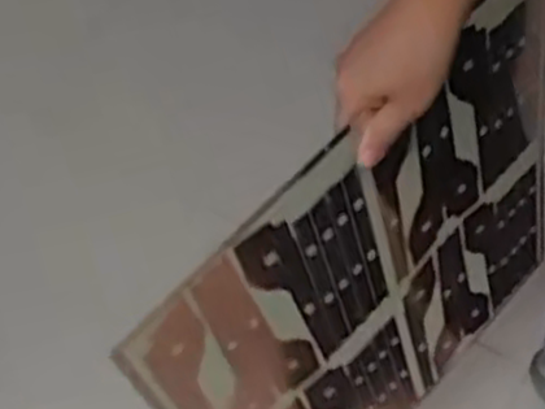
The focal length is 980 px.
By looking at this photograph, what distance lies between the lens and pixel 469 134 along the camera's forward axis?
0.743 m

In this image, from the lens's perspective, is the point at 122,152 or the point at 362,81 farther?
the point at 122,152

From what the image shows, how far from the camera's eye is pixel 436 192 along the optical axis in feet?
2.490

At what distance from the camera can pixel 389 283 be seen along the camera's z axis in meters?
0.780

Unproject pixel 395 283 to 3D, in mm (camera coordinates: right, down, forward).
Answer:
(99, 64, 784)

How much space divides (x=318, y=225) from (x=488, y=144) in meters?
0.209

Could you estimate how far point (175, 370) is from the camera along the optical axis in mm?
613

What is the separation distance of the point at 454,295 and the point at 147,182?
1.666 metres

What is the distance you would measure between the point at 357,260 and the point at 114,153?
1662mm

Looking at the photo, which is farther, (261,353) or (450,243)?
(450,243)

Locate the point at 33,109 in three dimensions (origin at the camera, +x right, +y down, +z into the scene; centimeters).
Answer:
(-47.3, -18.7, 200.6)

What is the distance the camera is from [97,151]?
7.420ft

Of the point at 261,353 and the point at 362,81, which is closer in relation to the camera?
the point at 362,81

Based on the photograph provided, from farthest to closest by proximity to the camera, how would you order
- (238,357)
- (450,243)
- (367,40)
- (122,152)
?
(122,152), (450,243), (238,357), (367,40)

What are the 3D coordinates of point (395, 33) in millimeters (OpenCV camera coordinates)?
(73, -102, 581)

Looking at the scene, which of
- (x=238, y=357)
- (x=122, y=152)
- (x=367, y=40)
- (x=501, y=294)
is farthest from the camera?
(x=122, y=152)

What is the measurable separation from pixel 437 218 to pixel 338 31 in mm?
1386

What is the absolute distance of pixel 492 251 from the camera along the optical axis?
0.908 meters

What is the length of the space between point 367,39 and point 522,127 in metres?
0.269

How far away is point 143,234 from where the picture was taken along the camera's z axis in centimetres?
251.6

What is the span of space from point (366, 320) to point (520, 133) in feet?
0.678

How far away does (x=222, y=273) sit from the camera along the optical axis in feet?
1.945

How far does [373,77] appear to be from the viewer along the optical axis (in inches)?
23.36
